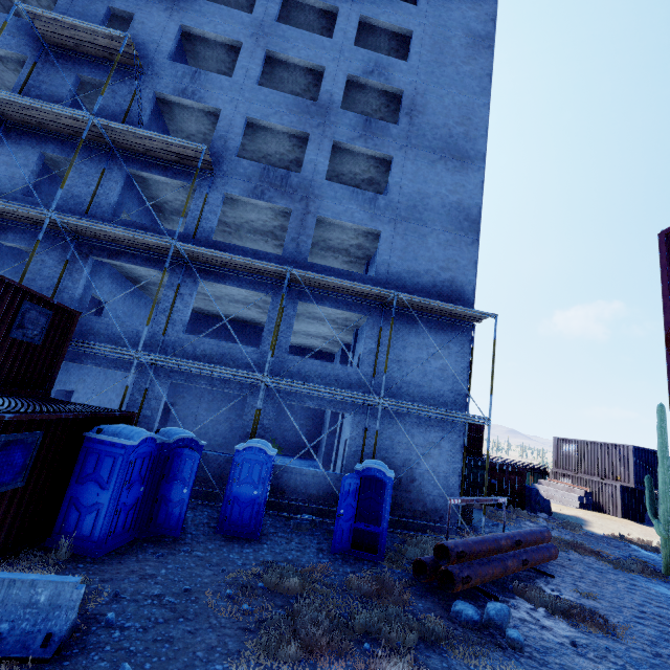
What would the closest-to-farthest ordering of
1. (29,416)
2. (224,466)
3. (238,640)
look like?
(238,640)
(29,416)
(224,466)

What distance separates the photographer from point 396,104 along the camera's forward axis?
1805 centimetres

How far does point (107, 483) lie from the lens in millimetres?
6980

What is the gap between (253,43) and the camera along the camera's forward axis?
15.9 meters

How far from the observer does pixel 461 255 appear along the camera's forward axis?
49.7 ft

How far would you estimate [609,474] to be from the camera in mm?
22766

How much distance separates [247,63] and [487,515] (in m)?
24.7

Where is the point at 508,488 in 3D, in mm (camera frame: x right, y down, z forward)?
(10416, 9221, 20141)

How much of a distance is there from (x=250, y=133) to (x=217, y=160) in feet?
11.4

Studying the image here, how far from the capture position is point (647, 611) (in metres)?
8.85

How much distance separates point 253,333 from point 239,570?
15.1m

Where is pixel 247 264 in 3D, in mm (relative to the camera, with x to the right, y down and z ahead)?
(-3229, -2610, 12375)

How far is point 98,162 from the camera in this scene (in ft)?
44.3

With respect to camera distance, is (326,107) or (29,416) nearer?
(29,416)

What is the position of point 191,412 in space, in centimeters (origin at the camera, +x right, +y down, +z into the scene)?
(-835, 452, 1942)

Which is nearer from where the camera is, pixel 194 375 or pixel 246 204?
pixel 194 375

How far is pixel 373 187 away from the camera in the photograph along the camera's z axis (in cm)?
1881

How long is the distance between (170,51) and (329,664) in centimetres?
2174

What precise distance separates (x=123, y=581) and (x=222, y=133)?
15844 mm

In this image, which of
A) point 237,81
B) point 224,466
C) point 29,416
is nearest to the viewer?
point 29,416

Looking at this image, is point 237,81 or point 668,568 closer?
point 668,568

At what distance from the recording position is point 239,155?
18188mm

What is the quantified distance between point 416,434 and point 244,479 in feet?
22.4
